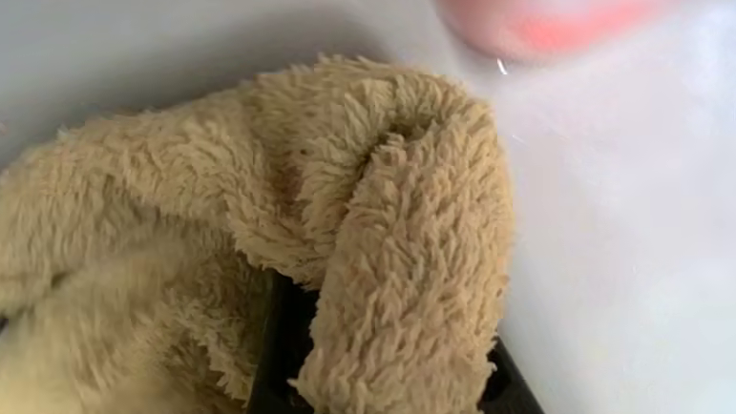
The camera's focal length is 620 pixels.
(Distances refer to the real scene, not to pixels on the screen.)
From the point at (560, 220) to the point at (534, 280) it is 0.8 in.
The point at (582, 227) and the point at (638, 112) sit about 1.6 in from each other.
From the viewpoint of this photo, the point at (534, 215) is 7.1 in away.
The scene depth at the point at (642, 265) is 7.5 in.
Along the camera's viewing axis, the point at (534, 280) is 7.1 in out.
